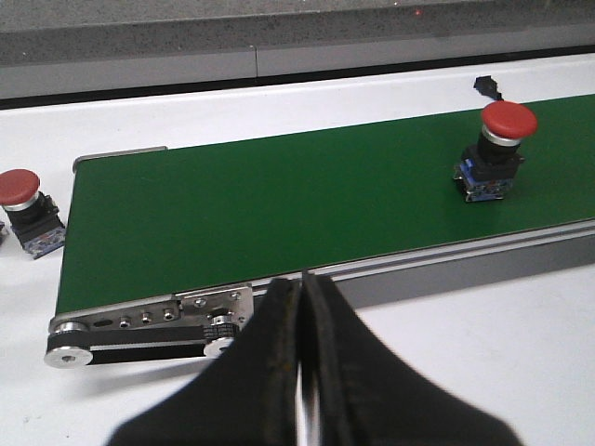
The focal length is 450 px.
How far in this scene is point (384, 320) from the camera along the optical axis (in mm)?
374

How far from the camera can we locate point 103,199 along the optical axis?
36.5cm

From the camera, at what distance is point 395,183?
382 millimetres

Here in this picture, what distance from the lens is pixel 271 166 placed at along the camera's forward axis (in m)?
0.394

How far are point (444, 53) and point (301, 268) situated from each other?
0.436m

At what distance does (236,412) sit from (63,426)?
321 mm

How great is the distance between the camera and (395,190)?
1.238 feet

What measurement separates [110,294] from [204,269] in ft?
0.208

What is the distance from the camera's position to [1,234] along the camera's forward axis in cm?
41.3

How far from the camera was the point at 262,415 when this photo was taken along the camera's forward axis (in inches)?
2.41

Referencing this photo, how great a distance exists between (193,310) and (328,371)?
25.7 cm

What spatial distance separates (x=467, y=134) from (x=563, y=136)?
0.292 ft

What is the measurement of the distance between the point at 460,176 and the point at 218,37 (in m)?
0.326

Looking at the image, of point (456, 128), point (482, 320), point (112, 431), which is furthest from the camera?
point (456, 128)

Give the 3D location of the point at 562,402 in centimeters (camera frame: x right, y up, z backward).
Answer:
(19.1, -14.5, -33.2)

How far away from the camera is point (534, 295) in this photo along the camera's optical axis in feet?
1.286

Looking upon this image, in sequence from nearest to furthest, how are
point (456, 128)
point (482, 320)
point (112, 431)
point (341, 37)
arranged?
1. point (112, 431)
2. point (482, 320)
3. point (456, 128)
4. point (341, 37)

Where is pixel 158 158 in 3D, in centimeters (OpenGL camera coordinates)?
(-12.2, 3.8, -39.8)

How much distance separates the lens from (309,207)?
363mm

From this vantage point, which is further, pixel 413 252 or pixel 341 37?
pixel 341 37

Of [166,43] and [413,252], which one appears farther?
[166,43]

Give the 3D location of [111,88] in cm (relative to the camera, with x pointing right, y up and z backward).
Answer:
(-22.9, 13.9, -56.1)
